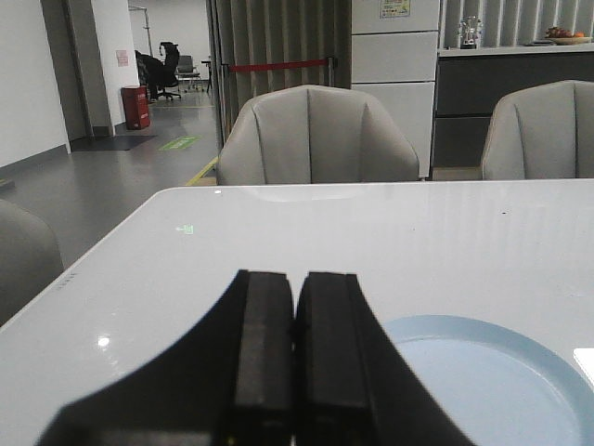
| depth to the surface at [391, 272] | 55.6 cm |
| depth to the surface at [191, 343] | 8.4 cm |
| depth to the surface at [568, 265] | 55.6 cm |
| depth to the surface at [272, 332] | 9.0 cm |
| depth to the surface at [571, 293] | 49.7 cm |
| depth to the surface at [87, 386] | 38.7 cm |
